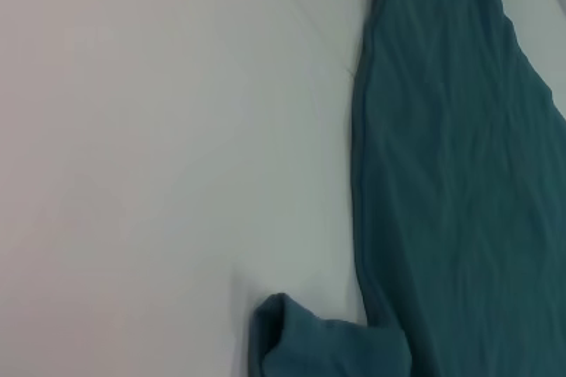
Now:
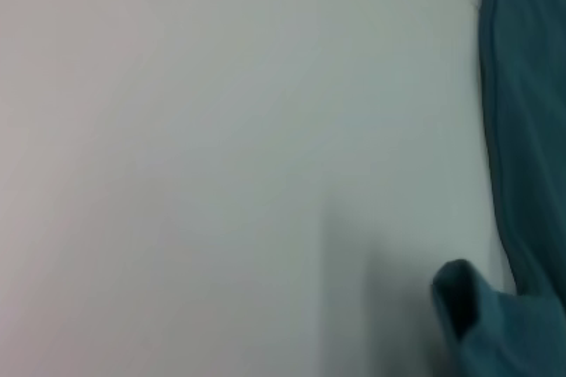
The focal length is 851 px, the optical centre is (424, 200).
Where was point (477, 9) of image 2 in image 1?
[352, 77]
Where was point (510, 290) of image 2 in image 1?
[362, 322]
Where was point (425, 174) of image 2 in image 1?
[298, 216]
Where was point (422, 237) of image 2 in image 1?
[291, 270]
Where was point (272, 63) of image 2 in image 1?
[176, 109]
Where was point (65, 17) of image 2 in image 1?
[11, 55]
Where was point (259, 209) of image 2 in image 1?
[157, 232]
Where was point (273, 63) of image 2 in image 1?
[178, 109]
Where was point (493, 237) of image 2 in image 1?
[351, 277]
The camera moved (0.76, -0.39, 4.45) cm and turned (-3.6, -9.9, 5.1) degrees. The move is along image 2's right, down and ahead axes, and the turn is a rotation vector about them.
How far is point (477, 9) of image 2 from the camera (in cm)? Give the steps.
Same point in image 1: (352, 77)
Lens distortion: small
Corrected for the turn = (352, 77) rotated by (3.6, 9.9, -5.1) degrees = (486, 22)
Disparity in y = 22 - 9 = 13 px
Pixels from centre = 22 - 200 = -178 px
Depth = (focal length · move down - pixels from centre · move ahead) / disparity = (851 · (-0.39) - (-178) · 4.45) / 13 = (-331.89 - (-792.1)) / 13 = 460.21 / 13 = 35.4 cm
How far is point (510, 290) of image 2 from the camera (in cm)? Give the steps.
Same point in image 1: (362, 322)
Lens distortion: small
Corrected for the turn = (362, 322) rotated by (3.6, 9.9, -5.1) degrees = (518, 267)
Disparity in y = 267 - 290 = -23 px
Pixels from centre = 267 - 200 = 67 px
Depth = (focal length · move down - pixels from centre · move ahead) / disparity = (851 · (-0.39) - 67 · 4.45) / (-23) = (-331.89 - 298.15) / (-23) = -630.04 / (-23) = 27.4 cm
